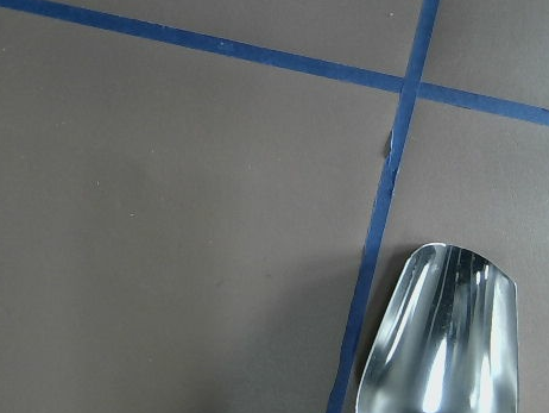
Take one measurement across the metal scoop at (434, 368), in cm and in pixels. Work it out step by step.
True size ≈ 9.6 cm
Opposite edges: (365, 368), (517, 368)
Apparent size = 517 - 365 = 152 px
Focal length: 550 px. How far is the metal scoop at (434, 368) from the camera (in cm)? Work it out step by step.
Distance = focal length · true size / apparent size = 550 · 9.6 / 152 = 34.7 cm
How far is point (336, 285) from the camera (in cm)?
36.4
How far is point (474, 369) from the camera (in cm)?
34.4
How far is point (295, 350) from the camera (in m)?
0.368
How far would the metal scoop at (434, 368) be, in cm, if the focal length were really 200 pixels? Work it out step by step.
Distance = focal length · true size / apparent size = 200 · 9.6 / 152 = 12.6 cm
